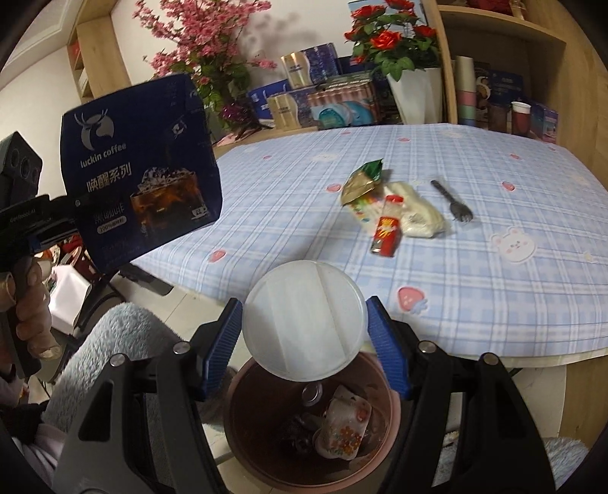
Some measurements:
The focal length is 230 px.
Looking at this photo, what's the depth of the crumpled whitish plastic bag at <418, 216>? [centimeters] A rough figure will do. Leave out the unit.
24

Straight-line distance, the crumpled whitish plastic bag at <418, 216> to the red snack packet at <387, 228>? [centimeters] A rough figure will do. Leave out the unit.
4

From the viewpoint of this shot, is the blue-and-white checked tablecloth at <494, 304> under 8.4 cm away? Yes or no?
no

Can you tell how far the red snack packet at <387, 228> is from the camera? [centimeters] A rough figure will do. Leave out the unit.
24

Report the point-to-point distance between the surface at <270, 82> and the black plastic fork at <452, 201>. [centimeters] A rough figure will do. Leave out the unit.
110

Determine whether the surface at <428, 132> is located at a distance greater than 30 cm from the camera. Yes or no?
yes

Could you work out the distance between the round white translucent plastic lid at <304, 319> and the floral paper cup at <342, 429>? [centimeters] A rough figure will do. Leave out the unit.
44

